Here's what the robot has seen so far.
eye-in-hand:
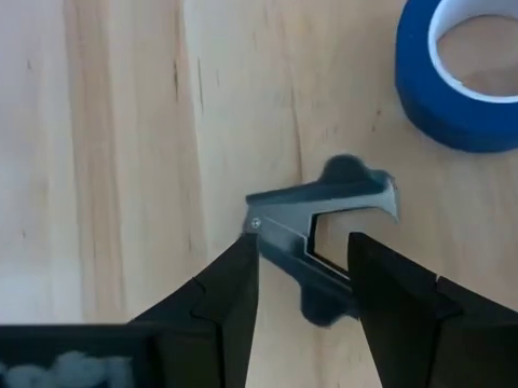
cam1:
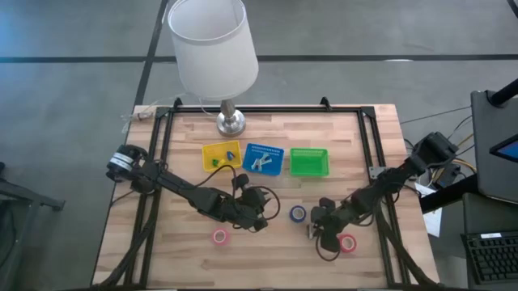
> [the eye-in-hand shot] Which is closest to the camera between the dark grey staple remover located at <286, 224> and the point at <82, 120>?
dark grey staple remover located at <286, 224>
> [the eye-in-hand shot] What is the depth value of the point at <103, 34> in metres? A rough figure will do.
0.18
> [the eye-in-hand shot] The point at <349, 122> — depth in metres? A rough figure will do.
0.13
